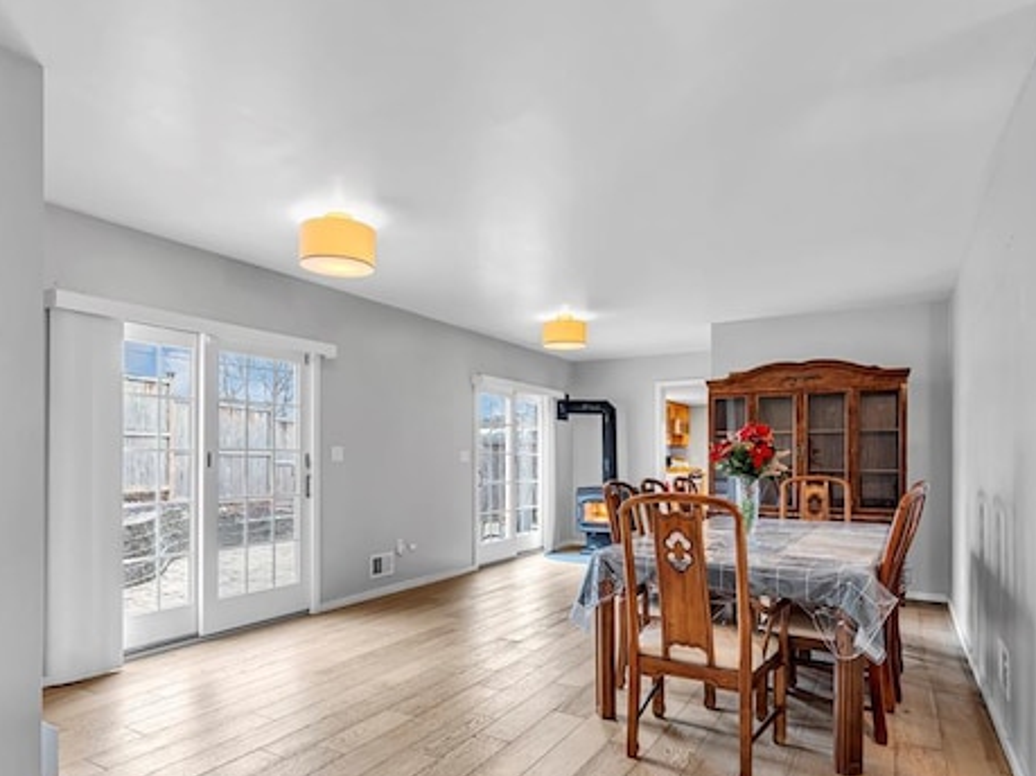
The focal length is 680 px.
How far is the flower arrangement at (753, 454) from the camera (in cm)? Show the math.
Edges: (710, 451), (783, 451)
Physical span ≈ 34.0 cm
Span in the image = 783 - 710 = 73 px
Distance from the camera = focal length · physical span / span in the image = 680 · 34.0 / 73 = 316.7 cm
